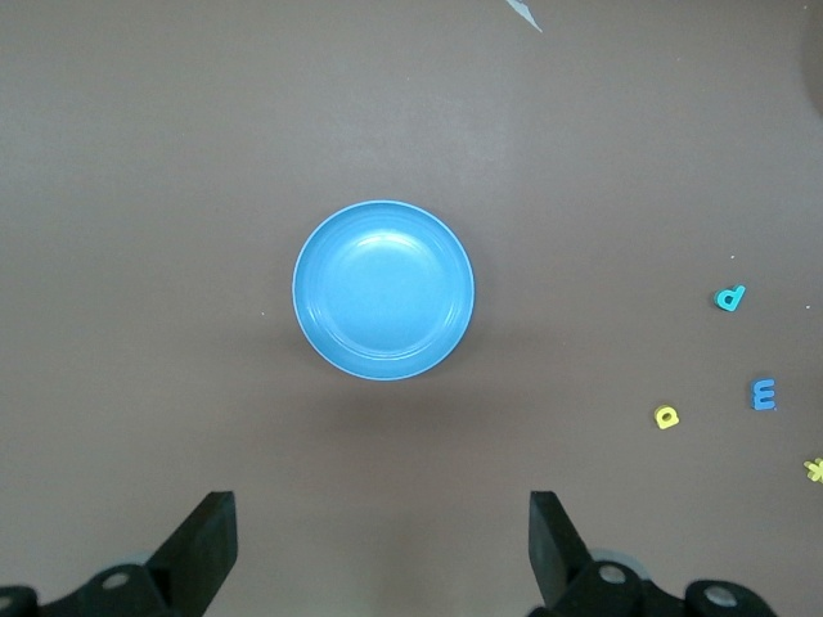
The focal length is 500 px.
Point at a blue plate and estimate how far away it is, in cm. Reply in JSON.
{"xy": [382, 289], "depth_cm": 55.6}
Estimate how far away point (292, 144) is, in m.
0.535
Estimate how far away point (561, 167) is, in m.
0.541
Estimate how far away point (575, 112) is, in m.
0.531
